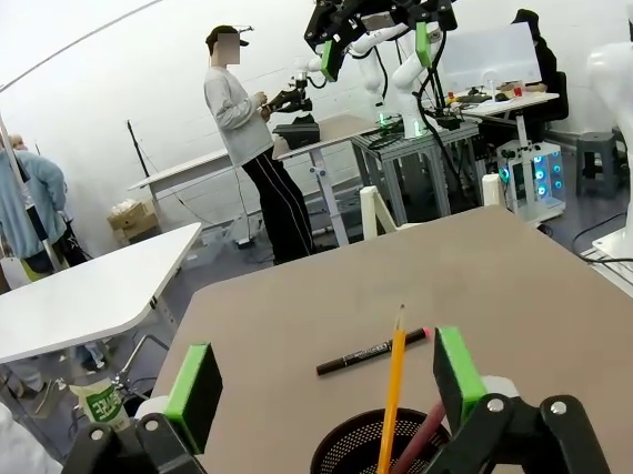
Question: How much distance separates the camera from the spot at <230, 211>?
Answer: Close to 392.9 cm.

Question: If I'm looking through this camera, how far away is the spot at <469, 302>?
Answer: Around 47.3 cm.

Question: Say the depth of the spot at <172, 351>.
Answer: I'd say 56.0 cm.

Question: The spot at <4, 300> and the spot at <469, 302>: distance?
Answer: Best guess: 155.4 cm.

Question: Looking at this photo, what's the depth of the spot at <4, 300>?
Answer: Its depth is about 118.9 cm.

Question: The spot at <18, 162> — depth?
Answer: Roughly 145.2 cm.

Question: I need to know: is the spot at <372, 464> nearer the camera than the spot at <249, 152> is?
Answer: Yes

